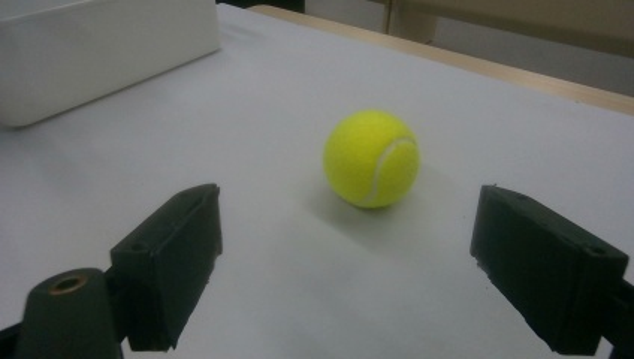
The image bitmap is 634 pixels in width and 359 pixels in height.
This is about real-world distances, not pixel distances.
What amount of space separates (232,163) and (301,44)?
0.27 m

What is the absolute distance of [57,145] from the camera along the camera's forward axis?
0.30 m

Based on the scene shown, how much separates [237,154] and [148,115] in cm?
12.2

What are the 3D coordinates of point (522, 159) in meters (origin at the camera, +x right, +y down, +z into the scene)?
(0.181, -0.018, 0.284)

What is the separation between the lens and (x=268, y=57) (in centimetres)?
43.8

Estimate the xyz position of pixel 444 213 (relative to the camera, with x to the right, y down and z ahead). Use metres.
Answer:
(0.096, 0.025, 0.242)

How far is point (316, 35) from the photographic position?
0.49 metres

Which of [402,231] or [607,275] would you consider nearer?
[607,275]

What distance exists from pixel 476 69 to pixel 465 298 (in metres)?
0.35

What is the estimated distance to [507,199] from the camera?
0.279 ft

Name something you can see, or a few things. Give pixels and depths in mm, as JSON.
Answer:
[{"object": "tennis ball", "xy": [371, 159], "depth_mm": 202}]

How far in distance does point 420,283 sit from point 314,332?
73 mm

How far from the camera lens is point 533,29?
4.577ft

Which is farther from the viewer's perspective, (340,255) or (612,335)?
(340,255)

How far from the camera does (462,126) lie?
319 millimetres

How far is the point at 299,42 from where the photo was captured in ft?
1.55

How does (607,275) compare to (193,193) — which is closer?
(607,275)

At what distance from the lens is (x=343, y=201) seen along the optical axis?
0.825ft
